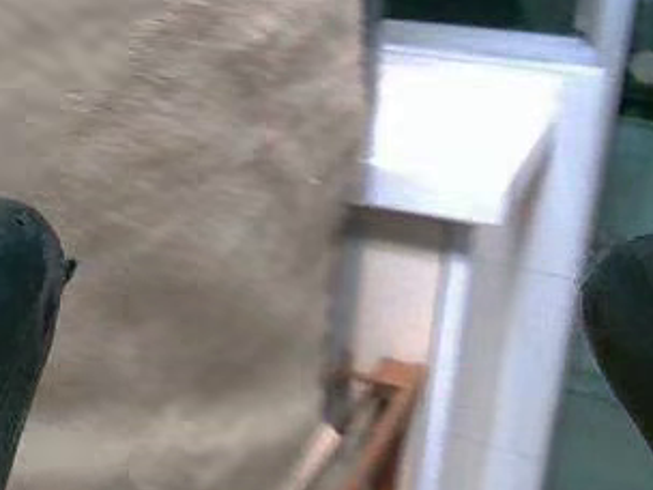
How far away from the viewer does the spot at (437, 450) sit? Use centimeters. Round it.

around 74 centimeters

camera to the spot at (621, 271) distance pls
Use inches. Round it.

around 4 inches

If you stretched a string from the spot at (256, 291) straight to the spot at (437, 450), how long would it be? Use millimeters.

around 407 millimeters

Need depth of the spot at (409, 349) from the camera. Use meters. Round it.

around 0.72 meters

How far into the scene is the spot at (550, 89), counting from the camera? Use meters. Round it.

around 1.02 meters

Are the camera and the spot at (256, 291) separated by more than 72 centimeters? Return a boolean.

false

